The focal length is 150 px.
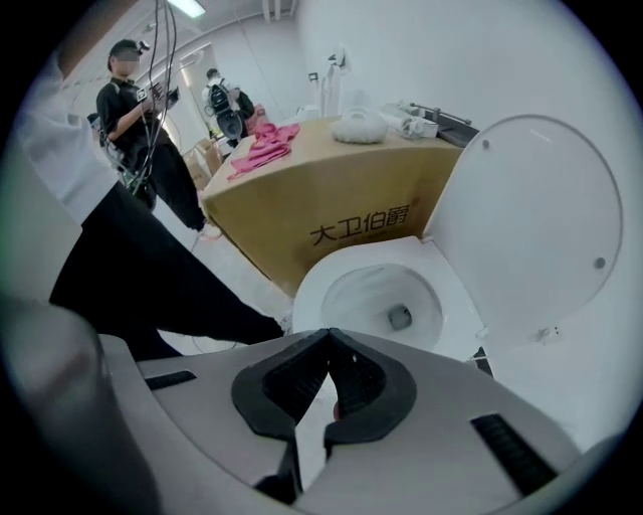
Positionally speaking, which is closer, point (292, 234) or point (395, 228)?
point (292, 234)

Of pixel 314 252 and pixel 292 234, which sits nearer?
pixel 292 234

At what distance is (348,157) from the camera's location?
296 millimetres

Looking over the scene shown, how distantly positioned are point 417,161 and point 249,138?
0.718 metres

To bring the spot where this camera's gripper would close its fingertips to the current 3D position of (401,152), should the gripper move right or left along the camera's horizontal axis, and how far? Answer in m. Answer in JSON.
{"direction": "right", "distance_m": 0.187}

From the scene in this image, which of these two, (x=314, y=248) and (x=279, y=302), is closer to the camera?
(x=314, y=248)

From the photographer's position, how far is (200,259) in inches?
43.27

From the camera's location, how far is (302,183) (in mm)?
320

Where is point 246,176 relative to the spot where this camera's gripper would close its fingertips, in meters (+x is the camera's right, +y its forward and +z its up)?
(-0.173, 0.189, 0.232)

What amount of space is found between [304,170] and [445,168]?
41.0 cm

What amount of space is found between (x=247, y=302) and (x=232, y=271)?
305mm

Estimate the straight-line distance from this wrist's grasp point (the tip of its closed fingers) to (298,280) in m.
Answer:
0.562

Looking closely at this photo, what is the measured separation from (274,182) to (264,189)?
28 mm

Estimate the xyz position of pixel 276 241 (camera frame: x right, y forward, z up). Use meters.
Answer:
(-0.150, 0.444, 0.043)

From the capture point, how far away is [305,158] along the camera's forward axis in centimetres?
30.3

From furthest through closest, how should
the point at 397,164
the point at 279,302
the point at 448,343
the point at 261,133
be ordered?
the point at 279,302, the point at 261,133, the point at 397,164, the point at 448,343

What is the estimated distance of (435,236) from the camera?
1.247 feet

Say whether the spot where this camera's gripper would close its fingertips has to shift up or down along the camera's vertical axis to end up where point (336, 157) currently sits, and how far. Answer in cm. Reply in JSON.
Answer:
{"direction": "up", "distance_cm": 26.4}

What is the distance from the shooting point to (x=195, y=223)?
3.546ft

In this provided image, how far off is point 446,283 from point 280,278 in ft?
1.870

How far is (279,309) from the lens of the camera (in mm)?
773

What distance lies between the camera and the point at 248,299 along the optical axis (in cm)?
82.9

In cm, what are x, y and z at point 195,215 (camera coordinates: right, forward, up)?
(-113.2, 104.7, 34.7)

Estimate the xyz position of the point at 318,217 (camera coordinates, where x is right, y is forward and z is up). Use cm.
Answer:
(-2.1, 41.3, 10.6)

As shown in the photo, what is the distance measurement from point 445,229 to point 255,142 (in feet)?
2.313

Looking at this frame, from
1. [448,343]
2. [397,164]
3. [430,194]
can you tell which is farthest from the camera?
[430,194]

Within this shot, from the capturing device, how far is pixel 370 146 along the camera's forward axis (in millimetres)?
313
